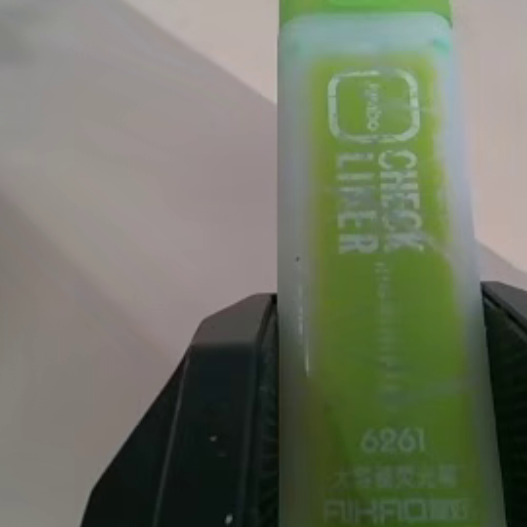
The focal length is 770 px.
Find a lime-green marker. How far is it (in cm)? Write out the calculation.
Position in the image: (383, 291)
Edge pixels: (279, 233), (472, 230)
Size in pixels = √((472 − 279)² + (233 − 230)²) = 193 px
Physical size ≈ 2.2 cm
Distance = focal length × physical size ÷ size in pixels = 770 × 2.2 ÷ 193 = 8.8 cm
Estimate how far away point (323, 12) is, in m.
0.098
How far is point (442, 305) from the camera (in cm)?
8.5
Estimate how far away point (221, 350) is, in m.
0.076
